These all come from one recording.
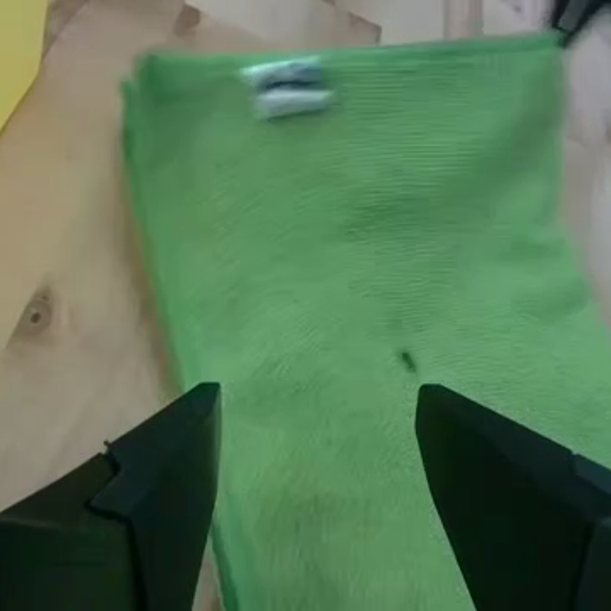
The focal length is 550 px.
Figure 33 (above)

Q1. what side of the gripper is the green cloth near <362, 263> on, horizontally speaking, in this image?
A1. Right.

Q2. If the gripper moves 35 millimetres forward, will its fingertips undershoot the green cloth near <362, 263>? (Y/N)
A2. Y.

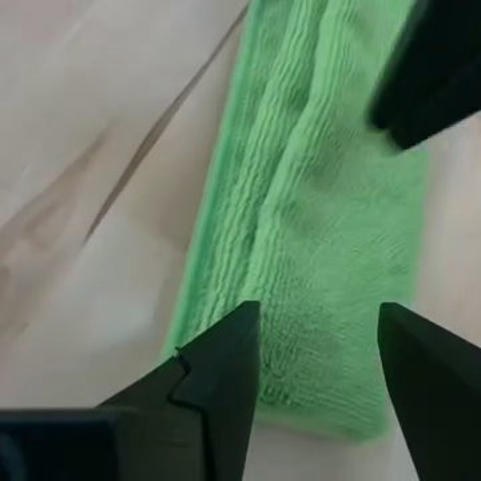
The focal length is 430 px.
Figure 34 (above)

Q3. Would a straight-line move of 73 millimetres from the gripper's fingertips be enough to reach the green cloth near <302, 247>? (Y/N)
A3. Y.

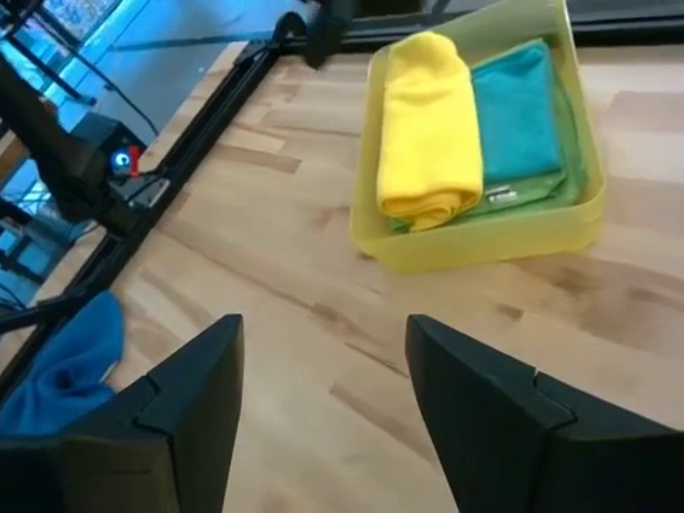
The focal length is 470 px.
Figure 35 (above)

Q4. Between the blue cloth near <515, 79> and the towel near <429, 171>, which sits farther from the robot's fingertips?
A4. The blue cloth.

